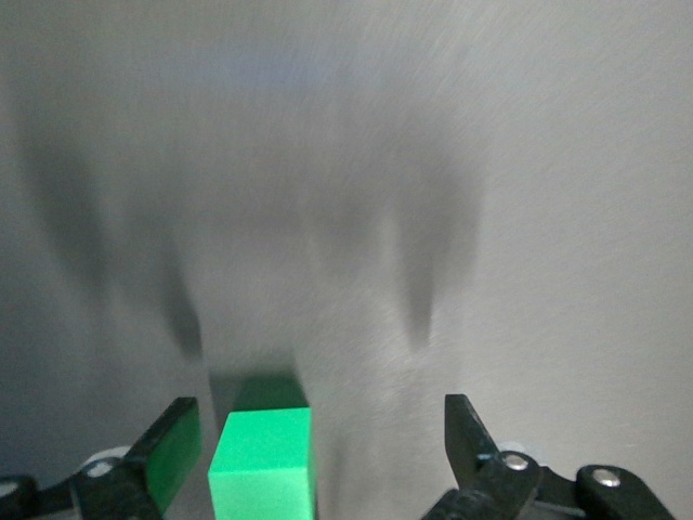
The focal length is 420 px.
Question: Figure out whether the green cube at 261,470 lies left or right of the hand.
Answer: Left

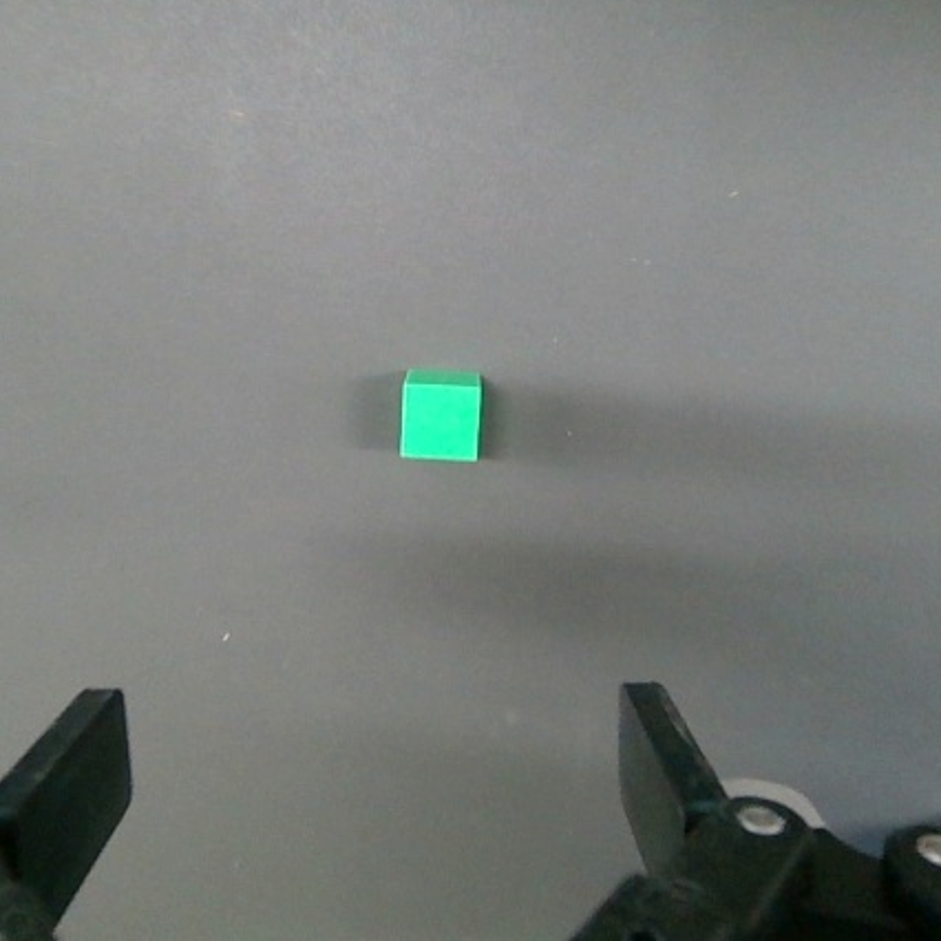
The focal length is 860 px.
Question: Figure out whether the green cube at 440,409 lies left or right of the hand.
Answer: Right

